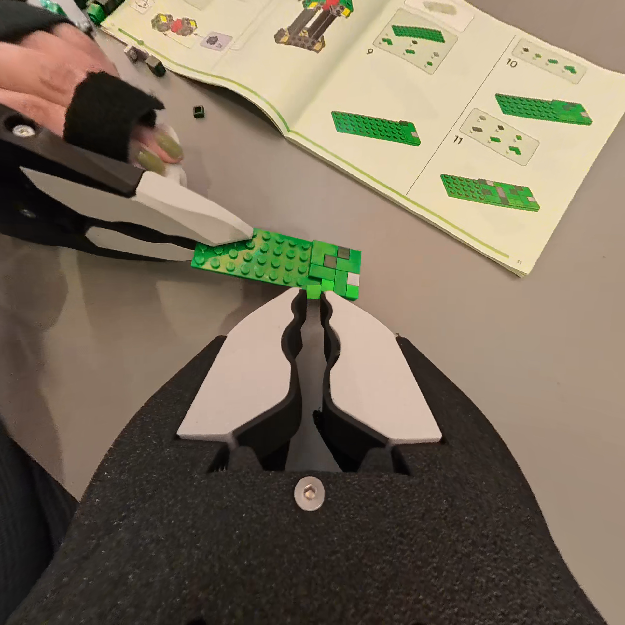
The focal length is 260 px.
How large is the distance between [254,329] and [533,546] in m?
0.086

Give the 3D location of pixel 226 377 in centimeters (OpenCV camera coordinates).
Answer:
(-2.6, 1.9, 7.8)

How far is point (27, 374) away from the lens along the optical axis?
18.0 centimetres

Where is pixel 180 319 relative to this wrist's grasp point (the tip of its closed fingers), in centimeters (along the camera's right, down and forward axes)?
(-9.3, 1.4, 4.0)

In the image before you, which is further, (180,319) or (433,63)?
(433,63)

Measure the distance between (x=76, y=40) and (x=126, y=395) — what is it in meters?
0.194

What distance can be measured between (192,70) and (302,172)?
0.402 feet

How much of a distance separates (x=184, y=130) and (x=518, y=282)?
271mm

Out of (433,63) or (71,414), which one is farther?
(433,63)

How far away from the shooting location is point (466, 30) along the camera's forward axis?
207mm

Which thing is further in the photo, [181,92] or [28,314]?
[181,92]

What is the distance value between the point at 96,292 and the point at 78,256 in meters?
0.031

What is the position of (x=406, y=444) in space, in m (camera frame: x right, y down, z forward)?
(0.022, 0.031, 0.062)

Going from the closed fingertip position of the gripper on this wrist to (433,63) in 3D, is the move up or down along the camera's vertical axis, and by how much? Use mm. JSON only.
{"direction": "up", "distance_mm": 183}

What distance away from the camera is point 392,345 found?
9.0cm

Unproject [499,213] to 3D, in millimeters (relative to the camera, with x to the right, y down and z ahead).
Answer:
(131, -70, 184)

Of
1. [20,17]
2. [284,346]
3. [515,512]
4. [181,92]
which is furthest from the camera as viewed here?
[181,92]

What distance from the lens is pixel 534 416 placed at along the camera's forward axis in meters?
0.165

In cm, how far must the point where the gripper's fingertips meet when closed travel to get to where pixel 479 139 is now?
17.8

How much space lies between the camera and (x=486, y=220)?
0.184m

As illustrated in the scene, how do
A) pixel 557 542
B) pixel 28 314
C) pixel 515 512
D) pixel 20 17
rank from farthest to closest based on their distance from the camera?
pixel 28 314
pixel 557 542
pixel 20 17
pixel 515 512

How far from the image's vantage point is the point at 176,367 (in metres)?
0.178

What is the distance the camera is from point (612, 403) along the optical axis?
164 millimetres

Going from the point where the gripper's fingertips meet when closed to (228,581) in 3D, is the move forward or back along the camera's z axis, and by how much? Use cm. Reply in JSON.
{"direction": "back", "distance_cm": 10.4}

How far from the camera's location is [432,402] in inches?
2.81

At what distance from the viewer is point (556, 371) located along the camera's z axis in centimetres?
16.9
